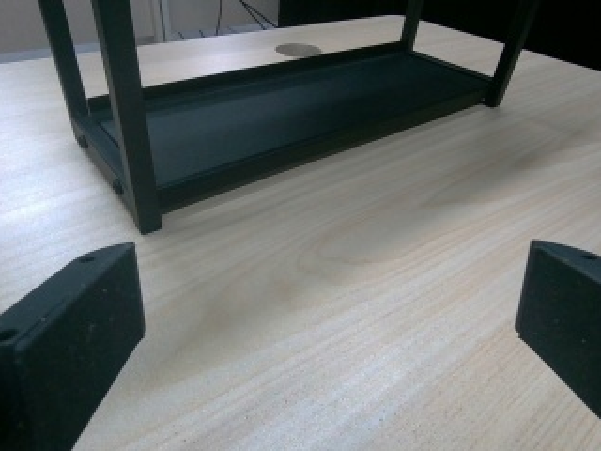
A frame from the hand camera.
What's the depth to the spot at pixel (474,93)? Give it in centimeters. 31.5
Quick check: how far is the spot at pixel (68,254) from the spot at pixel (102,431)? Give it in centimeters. 8.4
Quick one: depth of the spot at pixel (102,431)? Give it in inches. 4.6
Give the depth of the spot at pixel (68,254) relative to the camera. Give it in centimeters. 17.3
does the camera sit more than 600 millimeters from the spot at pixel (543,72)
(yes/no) no
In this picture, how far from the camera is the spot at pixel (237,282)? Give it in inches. 6.5
